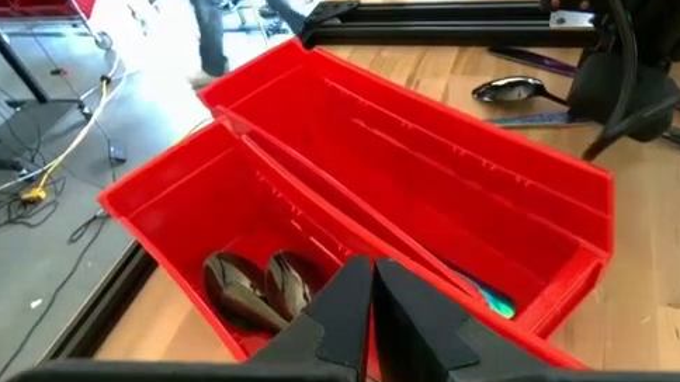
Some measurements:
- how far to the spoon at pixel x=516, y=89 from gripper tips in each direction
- To land the fingertips on the spoon at pixel x=516, y=89, translate the gripper 16.8 centimeters to the right, 0.8 centimeters up and 34.8 centimeters forward.
